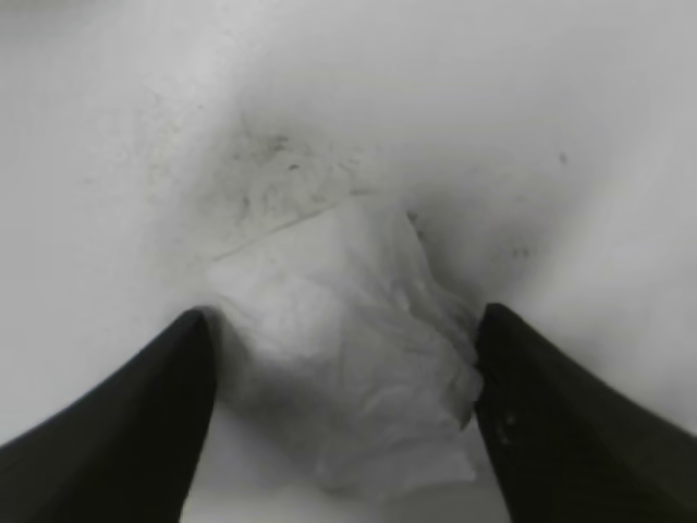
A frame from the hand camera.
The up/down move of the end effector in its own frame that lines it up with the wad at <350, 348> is 13 millimeters up.
